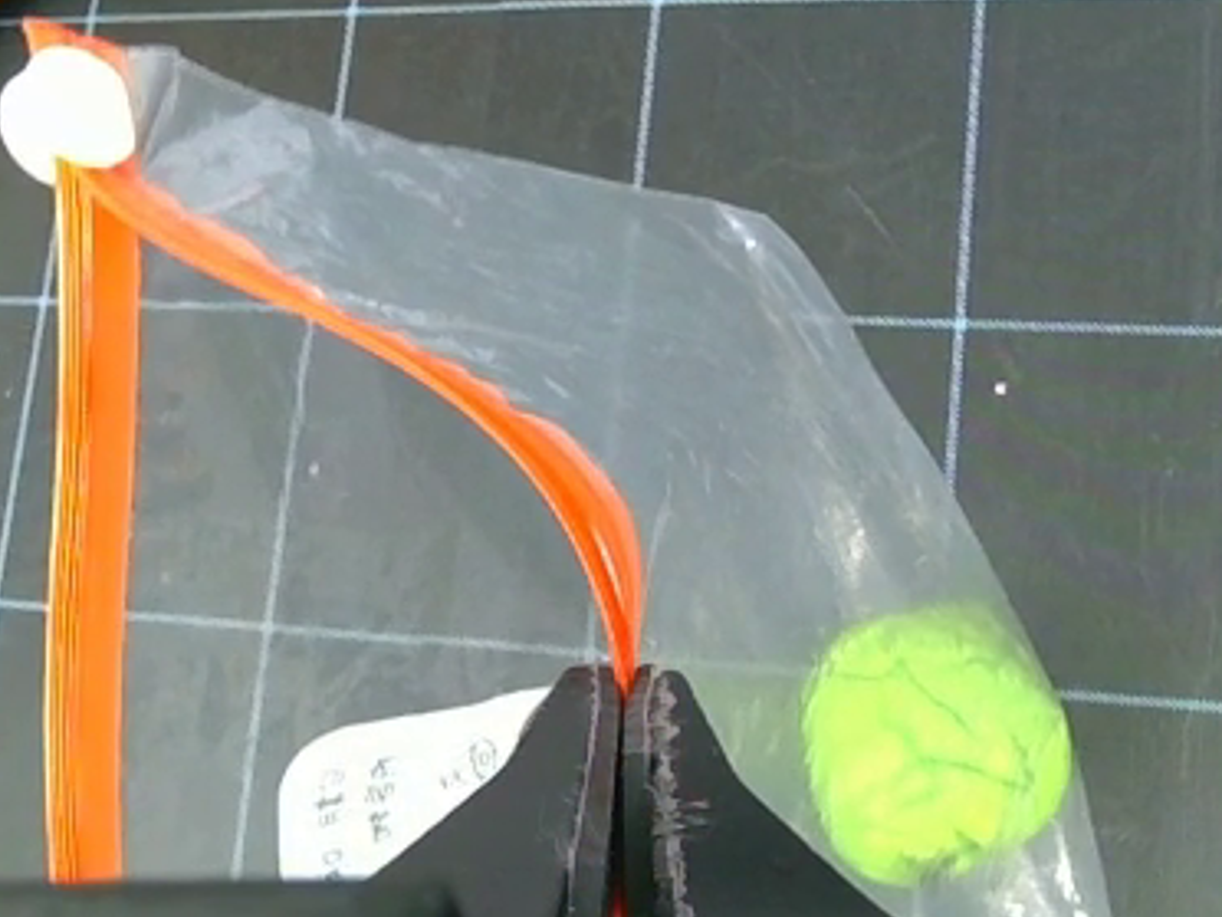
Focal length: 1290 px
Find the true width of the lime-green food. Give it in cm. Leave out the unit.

7.4

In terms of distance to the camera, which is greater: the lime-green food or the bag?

bag

